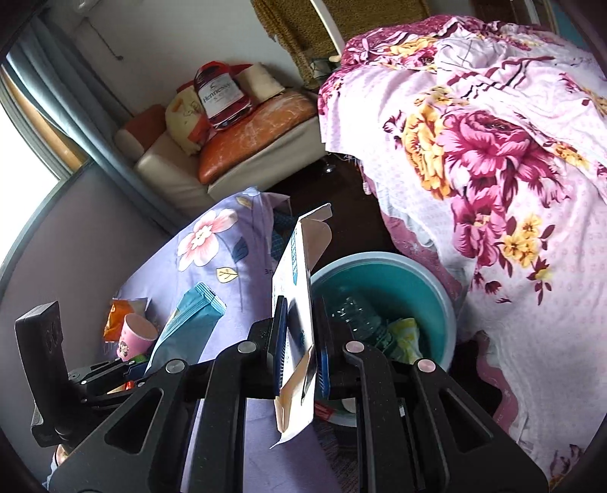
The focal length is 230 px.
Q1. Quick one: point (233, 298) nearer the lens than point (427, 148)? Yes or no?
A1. no

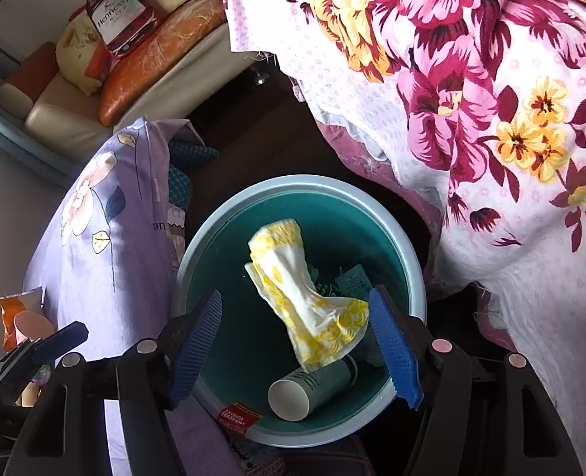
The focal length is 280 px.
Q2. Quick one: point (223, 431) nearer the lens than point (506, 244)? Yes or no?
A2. no

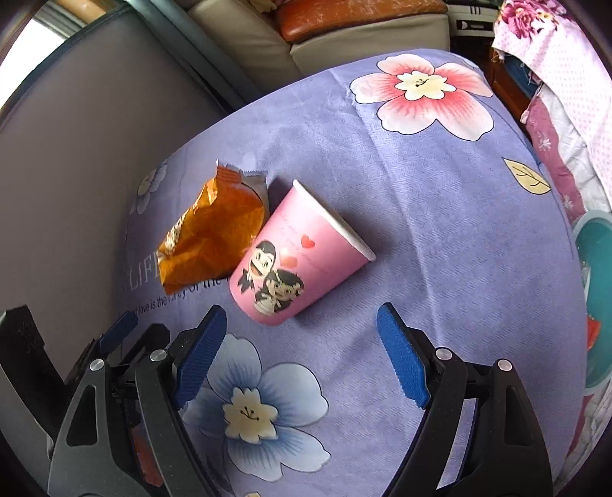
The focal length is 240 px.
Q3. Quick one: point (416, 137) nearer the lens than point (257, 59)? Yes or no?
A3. yes

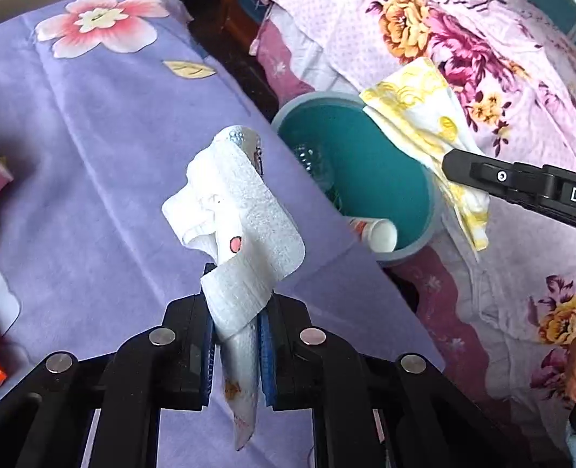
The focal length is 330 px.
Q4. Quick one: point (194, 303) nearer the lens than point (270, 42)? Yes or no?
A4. yes

